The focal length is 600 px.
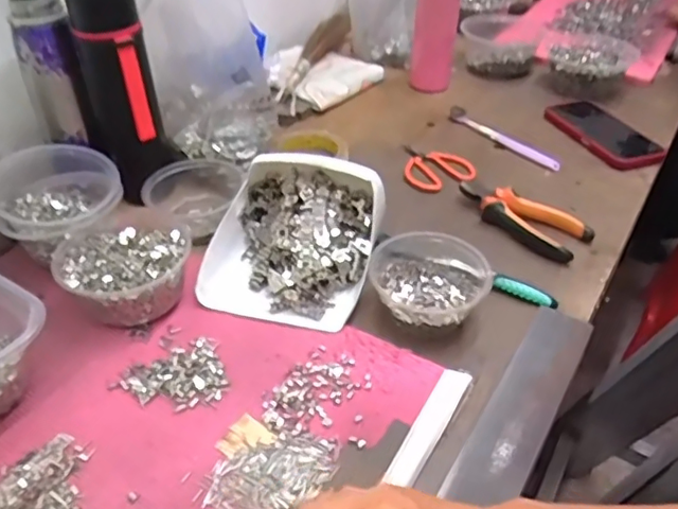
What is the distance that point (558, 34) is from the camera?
105.9 cm

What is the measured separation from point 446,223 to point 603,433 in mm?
593

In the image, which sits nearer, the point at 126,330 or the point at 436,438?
the point at 436,438

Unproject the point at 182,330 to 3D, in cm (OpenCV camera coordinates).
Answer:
(-13.9, 6.7, 53.2)

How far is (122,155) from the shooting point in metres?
0.679

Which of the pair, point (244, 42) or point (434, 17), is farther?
point (434, 17)

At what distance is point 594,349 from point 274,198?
44.33 inches

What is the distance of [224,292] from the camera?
22.06 inches

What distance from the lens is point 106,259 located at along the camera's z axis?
0.532 metres

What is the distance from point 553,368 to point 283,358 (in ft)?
0.745

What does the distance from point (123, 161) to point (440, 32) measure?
509 mm

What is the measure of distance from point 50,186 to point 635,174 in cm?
67.6

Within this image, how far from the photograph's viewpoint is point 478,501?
42.6 cm

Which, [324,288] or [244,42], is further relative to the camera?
[244,42]

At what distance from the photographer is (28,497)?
16.13 inches

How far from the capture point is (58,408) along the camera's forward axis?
47.2 cm

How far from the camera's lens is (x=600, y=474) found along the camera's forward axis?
44.77 inches

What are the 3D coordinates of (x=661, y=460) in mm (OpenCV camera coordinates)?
(332, 212, 616)

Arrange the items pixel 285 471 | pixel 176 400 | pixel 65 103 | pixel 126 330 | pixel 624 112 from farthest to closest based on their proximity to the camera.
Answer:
pixel 624 112 > pixel 65 103 > pixel 126 330 > pixel 176 400 > pixel 285 471

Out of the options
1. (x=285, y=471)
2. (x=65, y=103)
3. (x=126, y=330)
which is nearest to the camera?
(x=285, y=471)

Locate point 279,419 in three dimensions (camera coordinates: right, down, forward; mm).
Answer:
(-46, 126, 459)

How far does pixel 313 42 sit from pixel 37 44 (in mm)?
467

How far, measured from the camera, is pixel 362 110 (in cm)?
90.2
